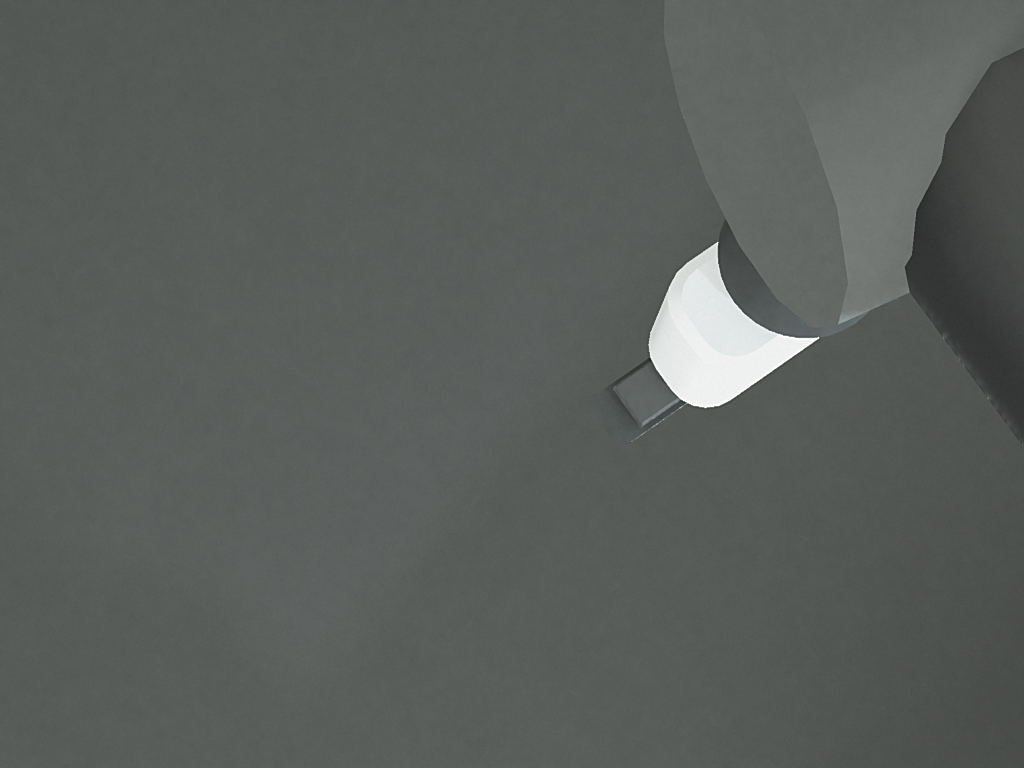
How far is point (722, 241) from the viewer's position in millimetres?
345

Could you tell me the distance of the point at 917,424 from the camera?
55.25 inches

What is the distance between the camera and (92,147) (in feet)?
4.81

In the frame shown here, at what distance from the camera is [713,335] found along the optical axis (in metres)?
0.35

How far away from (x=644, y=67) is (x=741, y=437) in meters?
0.39

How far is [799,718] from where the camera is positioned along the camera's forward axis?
134.6 centimetres

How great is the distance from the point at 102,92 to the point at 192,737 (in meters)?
0.64

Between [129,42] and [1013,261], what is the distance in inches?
55.31

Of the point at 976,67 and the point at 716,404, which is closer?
the point at 976,67

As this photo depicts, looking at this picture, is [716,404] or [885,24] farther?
[716,404]

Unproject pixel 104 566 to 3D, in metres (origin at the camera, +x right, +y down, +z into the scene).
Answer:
(-0.379, 0.170, 1.379)

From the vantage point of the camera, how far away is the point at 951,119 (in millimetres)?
211

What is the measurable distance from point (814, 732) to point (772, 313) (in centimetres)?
108.2

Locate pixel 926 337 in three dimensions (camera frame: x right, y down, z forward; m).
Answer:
(0.397, -0.045, 1.422)

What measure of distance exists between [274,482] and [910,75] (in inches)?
48.28

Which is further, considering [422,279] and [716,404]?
[422,279]

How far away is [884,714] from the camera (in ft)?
4.42

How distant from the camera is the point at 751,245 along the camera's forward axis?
25.9cm

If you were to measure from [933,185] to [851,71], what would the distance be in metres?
0.02

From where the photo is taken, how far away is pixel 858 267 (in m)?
0.22

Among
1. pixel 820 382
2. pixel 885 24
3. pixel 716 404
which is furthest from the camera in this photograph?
pixel 820 382

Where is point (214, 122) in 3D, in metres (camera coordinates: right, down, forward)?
(-0.295, -0.260, 1.472)

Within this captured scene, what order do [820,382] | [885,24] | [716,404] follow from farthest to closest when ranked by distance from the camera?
[820,382]
[716,404]
[885,24]
